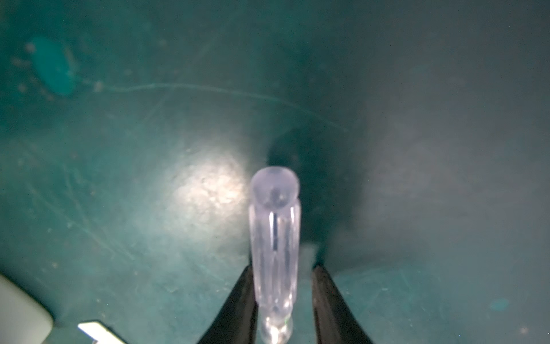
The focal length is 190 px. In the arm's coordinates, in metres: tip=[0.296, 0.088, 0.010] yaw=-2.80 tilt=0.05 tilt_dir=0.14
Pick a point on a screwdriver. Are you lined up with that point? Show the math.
Screwdriver: at (275, 238)
Going straight down, the gripper lands at: (280, 278)
Error right in the picture ≈ -0.003 m
Error up in the picture ≈ 0.025 m
Picture right, in the arm's axes = (cos(yaw), sin(yaw)) = (cos(-2.80), sin(-2.80)) = (-0.942, -0.335)
Picture up, in the arm's axes = (-sin(yaw), cos(yaw)) = (0.335, -0.942)
Move = error right × picture right + error up × picture up = -0.003 × (-0.942, -0.335) + 0.025 × (0.335, -0.942) = (0.011, -0.023) m
New position = tip + move = (0.296, 0.088) + (0.011, -0.023) = (0.307, 0.065) m
Distance to move = √(0.011² + (-0.023)²) = 0.025 m
Lined up (within 0.02 m)? 0.025 ≥ 0.02, so no
